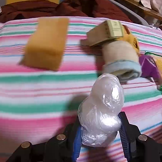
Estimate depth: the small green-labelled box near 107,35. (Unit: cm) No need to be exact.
Around 17 cm
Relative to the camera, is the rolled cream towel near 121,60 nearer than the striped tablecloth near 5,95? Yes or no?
No
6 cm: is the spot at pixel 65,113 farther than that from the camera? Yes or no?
Yes
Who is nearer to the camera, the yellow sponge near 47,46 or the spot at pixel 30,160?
The spot at pixel 30,160
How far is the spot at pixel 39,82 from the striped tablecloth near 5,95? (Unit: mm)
Around 50 mm
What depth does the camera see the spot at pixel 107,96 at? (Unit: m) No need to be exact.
Around 0.10 m
